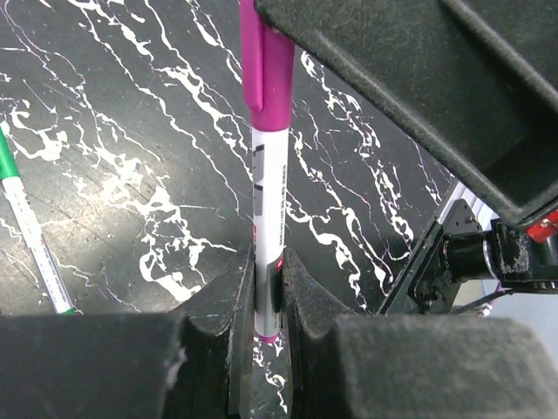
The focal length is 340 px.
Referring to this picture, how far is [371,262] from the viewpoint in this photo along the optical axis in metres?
0.389

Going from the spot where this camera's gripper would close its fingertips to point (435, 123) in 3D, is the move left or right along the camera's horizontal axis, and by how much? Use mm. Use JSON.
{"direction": "right", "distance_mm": 40}

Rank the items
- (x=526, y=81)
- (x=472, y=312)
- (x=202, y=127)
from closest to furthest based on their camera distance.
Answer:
1. (x=526, y=81)
2. (x=202, y=127)
3. (x=472, y=312)

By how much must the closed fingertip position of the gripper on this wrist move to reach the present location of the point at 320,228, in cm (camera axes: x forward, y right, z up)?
(20.9, 5.1, 0.2)

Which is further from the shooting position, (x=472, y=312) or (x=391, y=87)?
(x=472, y=312)

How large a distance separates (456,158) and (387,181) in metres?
0.369

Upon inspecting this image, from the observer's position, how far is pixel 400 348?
0.105 feet

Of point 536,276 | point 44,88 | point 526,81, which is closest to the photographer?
point 526,81

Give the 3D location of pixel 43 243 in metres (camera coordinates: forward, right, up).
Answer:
(0.218, -0.148, -0.021)

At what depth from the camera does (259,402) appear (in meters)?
0.284

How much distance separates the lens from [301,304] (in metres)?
0.084

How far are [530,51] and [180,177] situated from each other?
253 millimetres

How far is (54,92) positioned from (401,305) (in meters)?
0.400

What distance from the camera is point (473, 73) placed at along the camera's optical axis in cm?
7.4

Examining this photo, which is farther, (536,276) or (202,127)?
(536,276)

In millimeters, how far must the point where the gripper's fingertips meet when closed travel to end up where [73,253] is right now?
161

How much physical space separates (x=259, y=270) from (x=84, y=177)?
191 millimetres

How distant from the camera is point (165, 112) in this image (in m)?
0.291

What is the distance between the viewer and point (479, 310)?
485mm

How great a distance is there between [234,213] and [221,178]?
33 millimetres

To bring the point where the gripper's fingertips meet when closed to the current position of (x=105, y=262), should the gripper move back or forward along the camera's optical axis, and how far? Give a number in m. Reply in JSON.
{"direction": "forward", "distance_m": 0.095}

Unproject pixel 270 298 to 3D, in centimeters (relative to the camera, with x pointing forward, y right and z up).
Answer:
(12.4, -0.1, -3.1)

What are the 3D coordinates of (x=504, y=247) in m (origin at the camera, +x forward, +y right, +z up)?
(0.377, 0.258, -0.040)

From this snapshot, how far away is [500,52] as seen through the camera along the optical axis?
7.0 cm

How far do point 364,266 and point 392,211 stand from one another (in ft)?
0.297

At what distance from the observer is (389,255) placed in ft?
1.336
